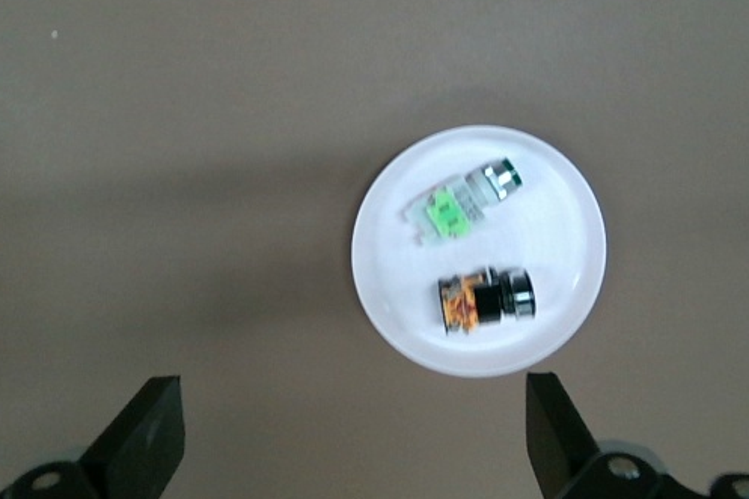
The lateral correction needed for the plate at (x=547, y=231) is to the right.
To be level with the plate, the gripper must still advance 272 mm.
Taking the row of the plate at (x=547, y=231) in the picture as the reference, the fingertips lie below it.
